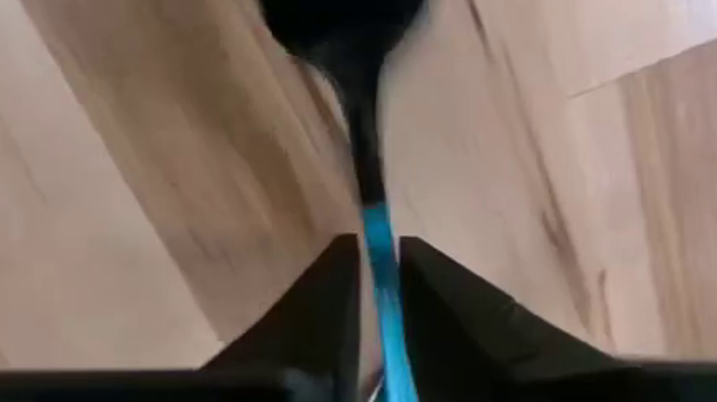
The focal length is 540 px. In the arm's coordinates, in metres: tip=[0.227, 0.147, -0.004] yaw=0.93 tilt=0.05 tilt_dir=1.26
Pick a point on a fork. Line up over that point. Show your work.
Fork: pixel (368, 114)
Going straight down, the gripper lands at: (380, 237)
Error right in the picture: about -0.004 m
Error up in the picture: about 0.028 m
Picture right, in the arm's axes = (cos(yaw), sin(yaw)) = (cos(0.93), sin(0.93)) = (0.598, 0.802)
Picture up, in the arm's axes = (-sin(yaw), cos(yaw)) = (-0.802, 0.598)
Move = error right * picture right + error up * picture up = -0.004 * (0.598, 0.802) + 0.028 * (-0.802, 0.598) = (-0.025, 0.014) m
New position = tip + move = (0.227, 0.147) + (-0.025, 0.014) = (0.202, 0.161) m
Length of the move = sqrt((-0.025)^2 + 0.014^2) = 0.029 m
Lined up already (within 0.02 m)? 0.029 >= 0.02, so no
